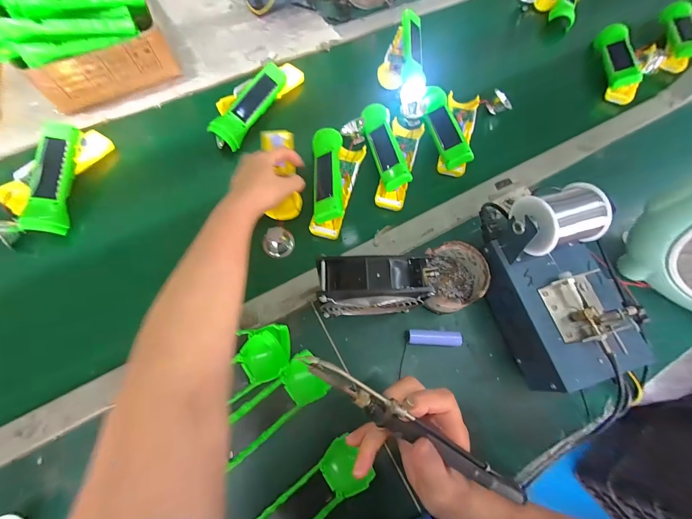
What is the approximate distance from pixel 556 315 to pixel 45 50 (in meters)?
0.77

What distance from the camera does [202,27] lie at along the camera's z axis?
1.942 ft

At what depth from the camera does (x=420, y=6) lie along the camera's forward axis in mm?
635

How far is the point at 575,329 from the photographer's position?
322 millimetres

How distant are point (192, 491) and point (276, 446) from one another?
27.6 centimetres

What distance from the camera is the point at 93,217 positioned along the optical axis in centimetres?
45.0

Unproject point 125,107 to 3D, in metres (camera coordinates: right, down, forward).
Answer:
(-0.378, -0.262, 0.504)

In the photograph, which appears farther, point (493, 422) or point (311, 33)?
point (311, 33)

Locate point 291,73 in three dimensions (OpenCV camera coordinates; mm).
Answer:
(-98, -337, 532)

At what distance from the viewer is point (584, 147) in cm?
48.3

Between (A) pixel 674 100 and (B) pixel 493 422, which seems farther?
(A) pixel 674 100

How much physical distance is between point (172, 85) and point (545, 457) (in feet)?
2.58

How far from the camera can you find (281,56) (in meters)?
0.56

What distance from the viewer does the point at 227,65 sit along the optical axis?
54.5 cm

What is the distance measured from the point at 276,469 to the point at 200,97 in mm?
840

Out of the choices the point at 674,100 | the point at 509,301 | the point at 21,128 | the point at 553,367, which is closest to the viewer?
the point at 553,367

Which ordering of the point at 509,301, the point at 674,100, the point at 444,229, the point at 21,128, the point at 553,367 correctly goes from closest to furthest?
the point at 553,367 → the point at 509,301 → the point at 444,229 → the point at 21,128 → the point at 674,100

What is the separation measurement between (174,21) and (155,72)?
18.8 centimetres

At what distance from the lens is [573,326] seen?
12.72 inches

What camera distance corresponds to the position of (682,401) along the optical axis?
87.0cm

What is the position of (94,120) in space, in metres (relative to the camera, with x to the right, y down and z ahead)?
(-0.421, -0.231, 0.490)

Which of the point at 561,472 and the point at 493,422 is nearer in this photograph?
the point at 493,422

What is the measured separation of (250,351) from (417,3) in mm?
773
